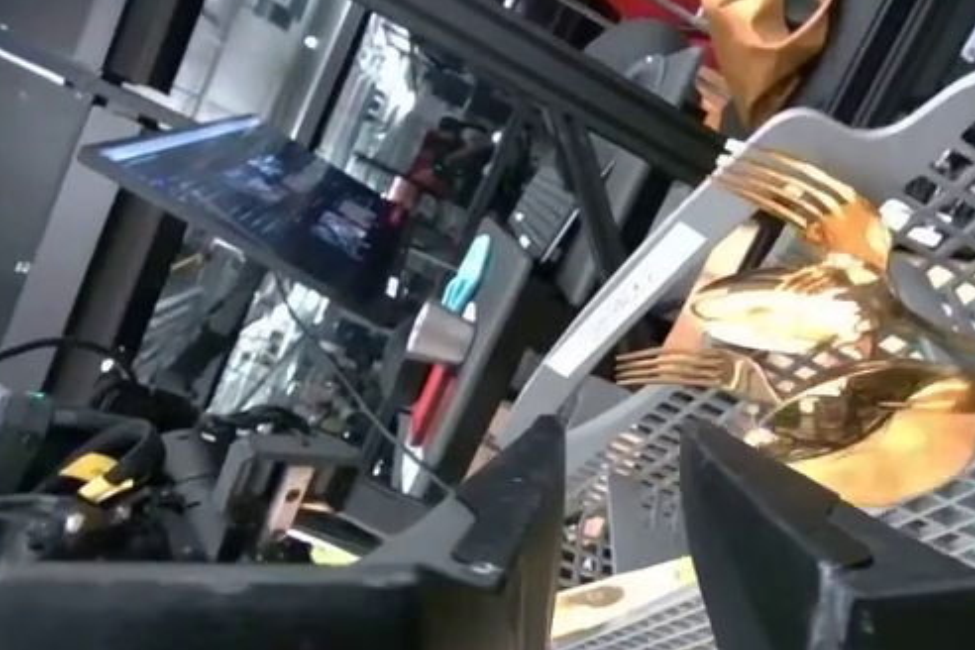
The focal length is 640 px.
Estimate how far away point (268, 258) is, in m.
0.750
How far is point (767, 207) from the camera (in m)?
0.213
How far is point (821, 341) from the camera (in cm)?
19.8
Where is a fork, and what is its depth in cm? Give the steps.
Position in the image: (771, 179)
Edge pixels: (733, 159), (890, 248)
Size in pixels = sqrt((890 - 733)**2 + (248 - 159)**2) = 180 px
Real size ~ 5.7 cm
Distance from the camera = focal length * real size / size in pixels = 640 * 5.7 / 180 = 20.3 cm
